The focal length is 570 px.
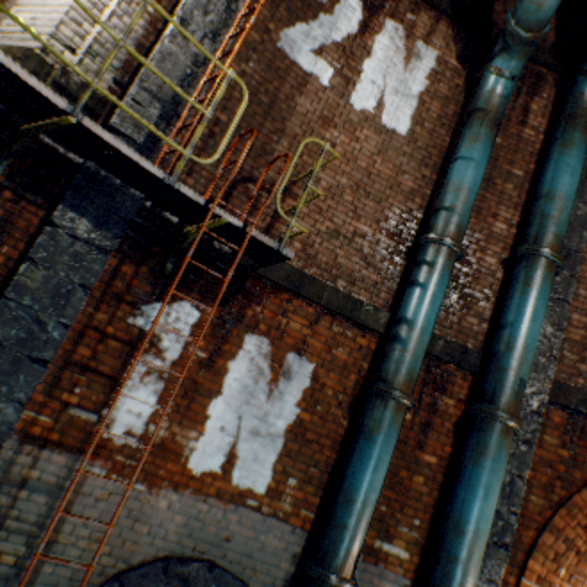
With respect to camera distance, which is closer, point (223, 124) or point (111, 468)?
point (111, 468)

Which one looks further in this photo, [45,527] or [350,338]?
[350,338]

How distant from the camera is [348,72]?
25.1ft

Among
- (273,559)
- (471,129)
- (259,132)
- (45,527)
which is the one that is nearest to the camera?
(45,527)

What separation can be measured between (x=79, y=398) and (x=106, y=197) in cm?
202

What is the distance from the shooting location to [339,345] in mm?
7144

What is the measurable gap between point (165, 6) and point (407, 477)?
6130 mm

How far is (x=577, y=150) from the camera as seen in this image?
7426 millimetres

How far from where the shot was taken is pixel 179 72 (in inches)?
246

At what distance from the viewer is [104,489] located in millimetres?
6108

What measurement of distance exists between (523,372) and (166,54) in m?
5.45

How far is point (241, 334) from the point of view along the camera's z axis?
268 inches

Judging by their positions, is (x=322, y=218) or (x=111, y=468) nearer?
(x=111, y=468)

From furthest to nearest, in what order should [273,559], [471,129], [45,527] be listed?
[471,129] → [273,559] → [45,527]

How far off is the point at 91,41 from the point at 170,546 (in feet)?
17.1

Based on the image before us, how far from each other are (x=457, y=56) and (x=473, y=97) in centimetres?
70

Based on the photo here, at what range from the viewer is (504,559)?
6509 mm

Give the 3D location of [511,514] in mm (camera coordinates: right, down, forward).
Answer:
(2551, 2554, 6627)

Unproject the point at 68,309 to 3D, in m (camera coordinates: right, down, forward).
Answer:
(-2.12, 0.13, 5.73)

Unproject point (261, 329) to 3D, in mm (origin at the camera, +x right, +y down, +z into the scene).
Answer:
(-351, 403, 6881)

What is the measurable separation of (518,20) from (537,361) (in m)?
4.35

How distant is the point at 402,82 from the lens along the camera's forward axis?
7950mm

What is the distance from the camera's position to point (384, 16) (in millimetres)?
7977
